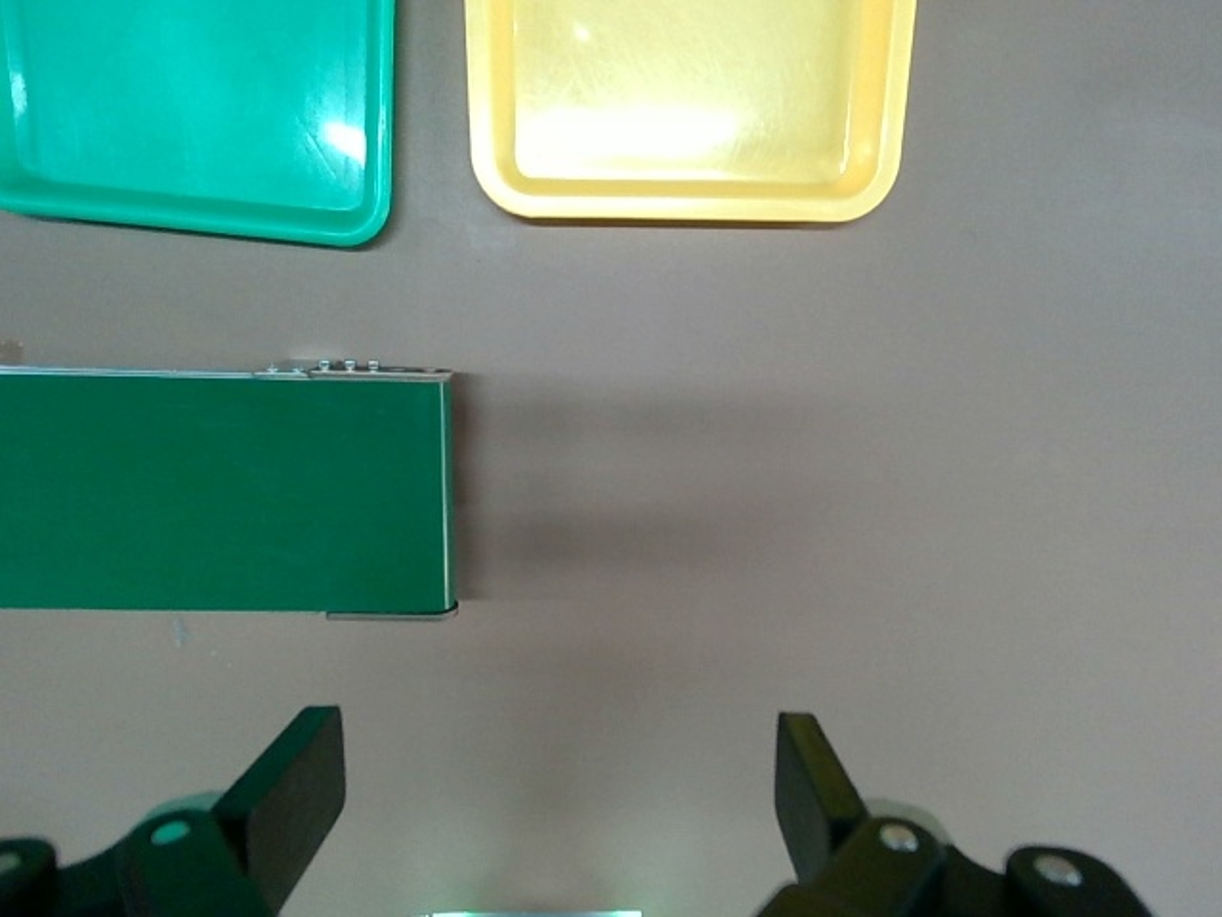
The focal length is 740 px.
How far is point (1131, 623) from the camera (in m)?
0.573
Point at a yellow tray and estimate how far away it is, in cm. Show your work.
Position in the image: (621, 109)
Edges: (470, 110), (904, 110)
Apparent span = 904 - 470 = 434 px
Physical span ≈ 26.5 cm
Distance from the camera = focal length * physical span / apparent span = 740 * 26.5 / 434 = 45.2 cm
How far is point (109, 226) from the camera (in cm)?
46.9
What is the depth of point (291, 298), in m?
0.486
